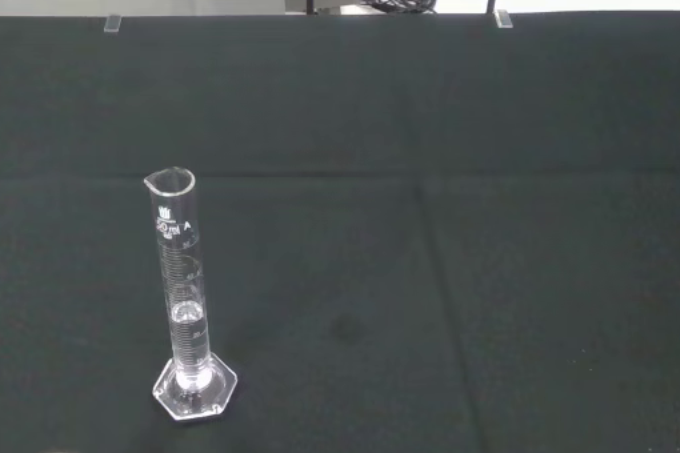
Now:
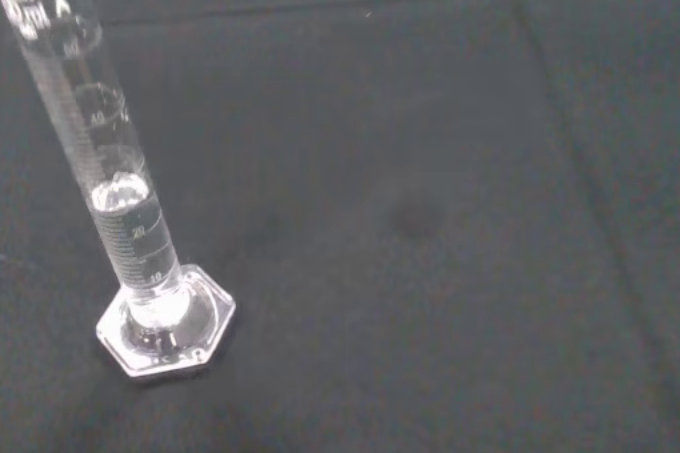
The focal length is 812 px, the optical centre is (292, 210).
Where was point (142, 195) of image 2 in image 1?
[199, 313]
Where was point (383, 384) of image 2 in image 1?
[325, 429]
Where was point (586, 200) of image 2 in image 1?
[447, 324]
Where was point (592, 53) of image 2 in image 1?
[459, 226]
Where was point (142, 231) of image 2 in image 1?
[198, 334]
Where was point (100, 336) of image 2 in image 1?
[156, 394]
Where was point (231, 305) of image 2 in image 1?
[235, 379]
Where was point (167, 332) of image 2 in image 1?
[197, 394]
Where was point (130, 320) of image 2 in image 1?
[175, 385]
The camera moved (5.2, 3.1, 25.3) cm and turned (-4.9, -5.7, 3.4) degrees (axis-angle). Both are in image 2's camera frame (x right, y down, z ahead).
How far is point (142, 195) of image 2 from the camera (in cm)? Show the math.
Same point in image 1: (199, 313)
Lens distortion: small
With the camera's turn undone = (199, 313) rotated by (4.9, 5.7, -3.4) degrees = (285, 245)
Disparity in x = 285 - 142 = 143 px
Pixels from centre = 285 - 292 = -7 px
Depth = (focal length * move right - pixels from centre * move ahead) / disparity = (812 * 5.2 - (-7) * 25.3) / 143 = (4222.4 - (-177.1)) / 143 = 4399.5 / 143 = 30.8 cm
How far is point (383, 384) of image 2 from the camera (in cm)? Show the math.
Same point in image 1: (325, 429)
Lens distortion: small
With the camera's turn undone = (325, 429) rotated by (4.9, 5.7, -3.4) degrees = (416, 353)
Disparity in x = 416 - 383 = 33 px
Pixels from centre = 416 - 292 = 124 px
Depth = (focal length * move right - pixels from centre * move ahead) / disparity = (812 * 5.2 - 124 * 25.3) / 33 = (4222.4 - 3137.2) / 33 = 1085.2 / 33 = 32.9 cm
